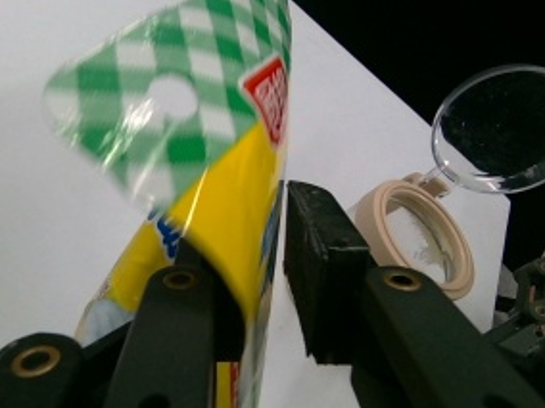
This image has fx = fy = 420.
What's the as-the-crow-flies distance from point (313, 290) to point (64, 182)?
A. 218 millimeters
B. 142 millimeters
A
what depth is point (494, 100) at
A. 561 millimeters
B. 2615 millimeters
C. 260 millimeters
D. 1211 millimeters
C
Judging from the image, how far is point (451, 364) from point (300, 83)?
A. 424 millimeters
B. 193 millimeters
A
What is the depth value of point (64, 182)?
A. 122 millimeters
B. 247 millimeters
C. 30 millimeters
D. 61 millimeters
B
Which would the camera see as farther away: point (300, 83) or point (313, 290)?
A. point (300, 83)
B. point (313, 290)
A
